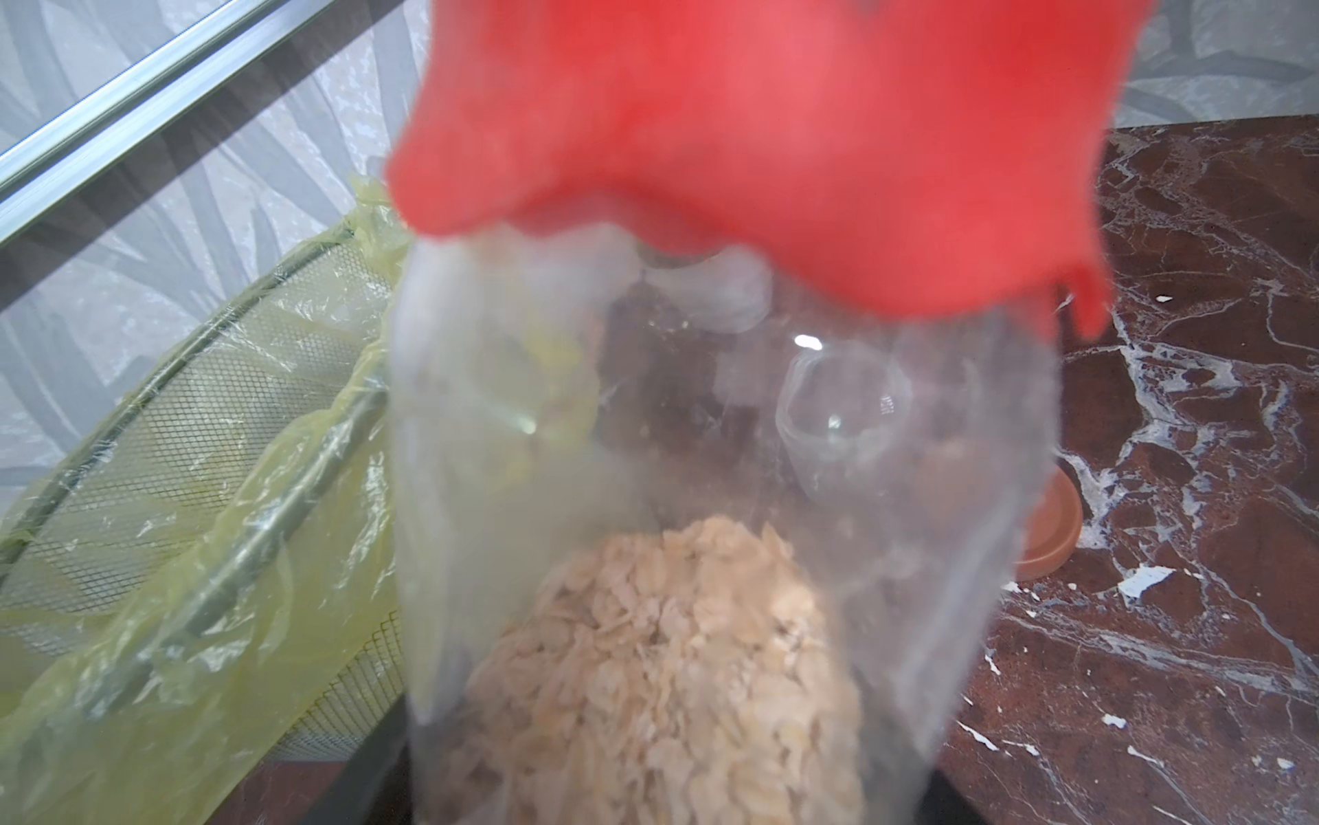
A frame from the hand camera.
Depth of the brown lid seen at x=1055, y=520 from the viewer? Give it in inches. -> Roughly 10.8 inches.
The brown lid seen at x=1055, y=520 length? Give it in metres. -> Approximately 0.060 metres.
